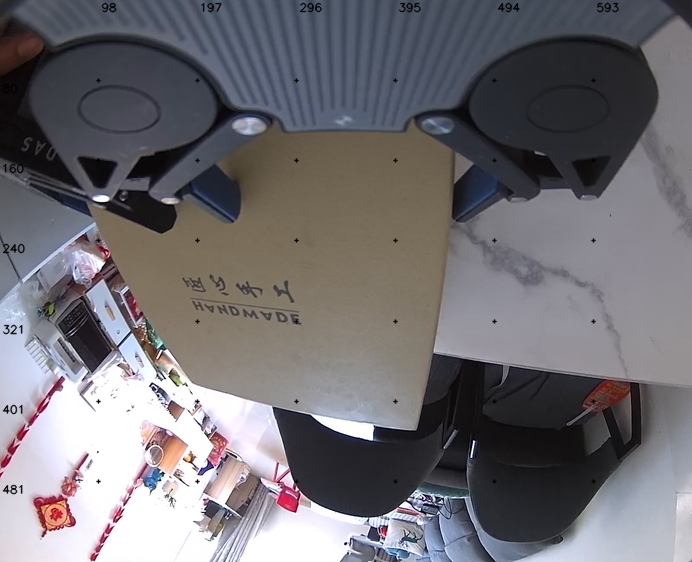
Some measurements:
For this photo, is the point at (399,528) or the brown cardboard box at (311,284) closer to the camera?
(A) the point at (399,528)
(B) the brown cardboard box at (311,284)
B

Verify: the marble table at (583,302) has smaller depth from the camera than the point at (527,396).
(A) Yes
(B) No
A

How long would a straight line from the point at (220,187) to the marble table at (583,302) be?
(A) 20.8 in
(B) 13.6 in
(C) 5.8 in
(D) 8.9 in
B

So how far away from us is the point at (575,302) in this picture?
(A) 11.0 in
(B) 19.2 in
A

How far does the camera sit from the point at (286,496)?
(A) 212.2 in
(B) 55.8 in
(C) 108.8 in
C

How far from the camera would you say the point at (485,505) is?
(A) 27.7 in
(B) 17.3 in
A

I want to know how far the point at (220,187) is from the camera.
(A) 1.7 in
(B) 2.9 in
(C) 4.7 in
C

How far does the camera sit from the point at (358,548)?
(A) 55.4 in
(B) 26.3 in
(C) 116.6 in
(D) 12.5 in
C

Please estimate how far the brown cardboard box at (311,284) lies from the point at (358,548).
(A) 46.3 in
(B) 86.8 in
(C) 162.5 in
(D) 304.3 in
C

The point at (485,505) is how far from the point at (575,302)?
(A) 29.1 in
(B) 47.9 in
A

